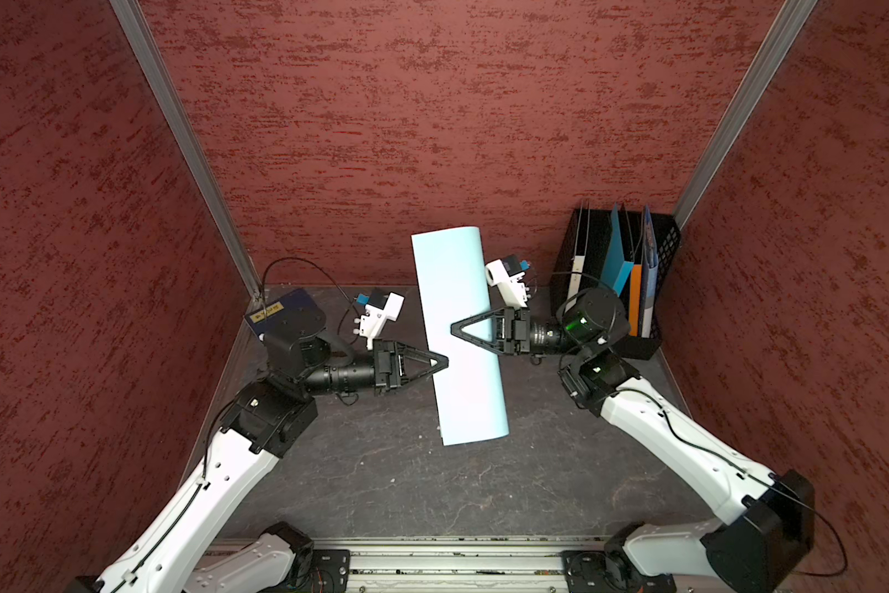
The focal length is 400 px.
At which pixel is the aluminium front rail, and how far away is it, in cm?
(390, 586), 74.3 cm
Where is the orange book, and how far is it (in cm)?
(637, 270), 88.5 cm
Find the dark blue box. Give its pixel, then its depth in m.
(293, 317), 0.468 m
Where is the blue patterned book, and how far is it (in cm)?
(649, 256), 92.4 cm
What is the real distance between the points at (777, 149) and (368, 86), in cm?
81.5
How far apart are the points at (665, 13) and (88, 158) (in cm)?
103.5
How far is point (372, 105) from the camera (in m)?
0.848
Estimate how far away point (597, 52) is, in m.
0.774
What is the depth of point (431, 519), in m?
0.817
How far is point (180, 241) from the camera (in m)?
0.897
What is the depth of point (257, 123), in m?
0.882
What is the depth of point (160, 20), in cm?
74.2
